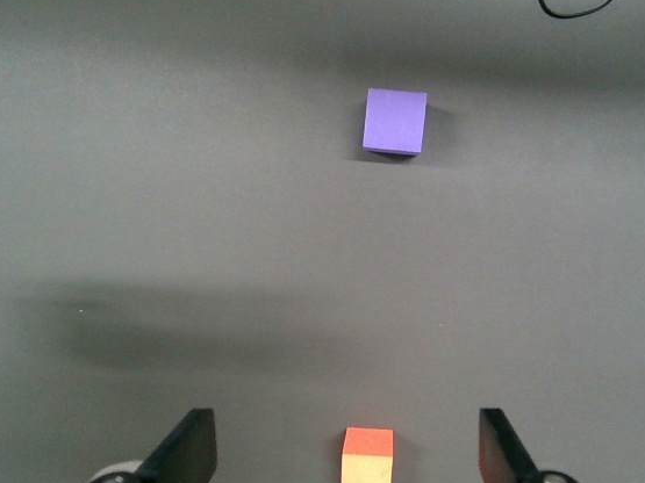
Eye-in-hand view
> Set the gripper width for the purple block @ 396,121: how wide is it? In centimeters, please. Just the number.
6.1
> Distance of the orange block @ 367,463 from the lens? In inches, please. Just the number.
20.9
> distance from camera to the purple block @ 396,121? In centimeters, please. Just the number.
46.3
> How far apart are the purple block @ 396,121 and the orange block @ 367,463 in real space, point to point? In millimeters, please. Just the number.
391
